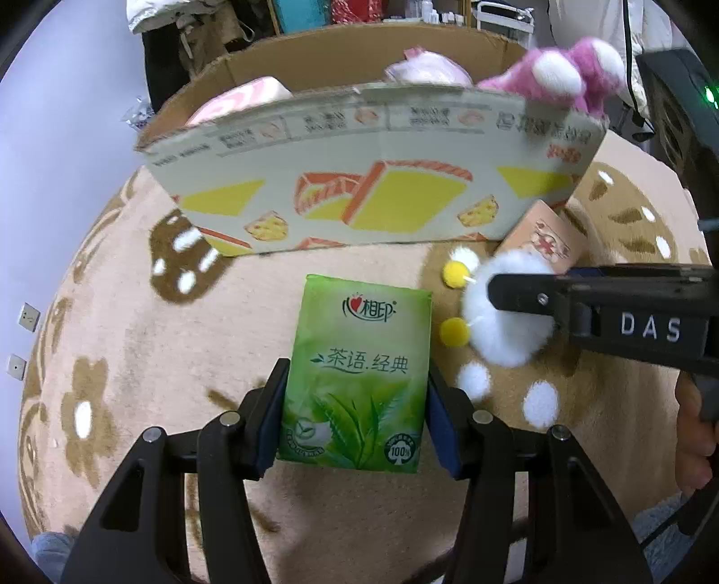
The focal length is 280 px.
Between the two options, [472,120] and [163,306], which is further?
[163,306]

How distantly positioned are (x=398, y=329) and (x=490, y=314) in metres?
0.07

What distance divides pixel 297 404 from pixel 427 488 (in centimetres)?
9.1

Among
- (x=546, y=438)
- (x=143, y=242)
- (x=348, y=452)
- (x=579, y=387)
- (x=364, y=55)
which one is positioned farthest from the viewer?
(x=143, y=242)

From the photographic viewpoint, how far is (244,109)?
0.09 m

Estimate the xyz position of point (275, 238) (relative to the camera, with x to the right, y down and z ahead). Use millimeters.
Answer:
(-51, -35, 171)

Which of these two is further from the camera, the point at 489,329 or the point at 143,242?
the point at 143,242

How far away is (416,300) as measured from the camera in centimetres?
10.6

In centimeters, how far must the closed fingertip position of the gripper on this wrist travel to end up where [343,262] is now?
7.5

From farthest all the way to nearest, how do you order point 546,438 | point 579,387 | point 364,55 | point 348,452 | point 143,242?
1. point 143,242
2. point 364,55
3. point 579,387
4. point 348,452
5. point 546,438

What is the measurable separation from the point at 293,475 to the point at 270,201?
150mm

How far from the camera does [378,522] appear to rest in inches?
4.30

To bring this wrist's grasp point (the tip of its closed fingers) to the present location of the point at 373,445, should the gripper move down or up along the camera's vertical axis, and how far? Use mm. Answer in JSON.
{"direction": "down", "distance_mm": 18}

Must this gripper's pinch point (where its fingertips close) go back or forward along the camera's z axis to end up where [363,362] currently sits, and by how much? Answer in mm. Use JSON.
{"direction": "back", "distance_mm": 36}

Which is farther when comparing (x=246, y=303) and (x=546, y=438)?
(x=246, y=303)

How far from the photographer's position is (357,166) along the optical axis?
11.9 cm

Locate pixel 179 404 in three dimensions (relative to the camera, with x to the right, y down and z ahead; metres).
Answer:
(-0.117, 0.074, 0.146)

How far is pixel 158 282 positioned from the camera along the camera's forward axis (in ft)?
0.62

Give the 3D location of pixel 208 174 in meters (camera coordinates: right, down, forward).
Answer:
(-0.073, -0.059, 0.114)

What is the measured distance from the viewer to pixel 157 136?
9.5 cm

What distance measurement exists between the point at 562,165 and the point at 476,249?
0.276ft

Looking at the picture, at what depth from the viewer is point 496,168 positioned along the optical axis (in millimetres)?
115

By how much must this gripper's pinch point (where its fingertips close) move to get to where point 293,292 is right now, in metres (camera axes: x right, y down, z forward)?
(-0.039, -0.035, 0.044)

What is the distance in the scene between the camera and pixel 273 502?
11.7cm

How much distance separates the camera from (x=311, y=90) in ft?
0.64

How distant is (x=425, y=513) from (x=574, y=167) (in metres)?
0.20

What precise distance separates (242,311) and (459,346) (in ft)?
0.45
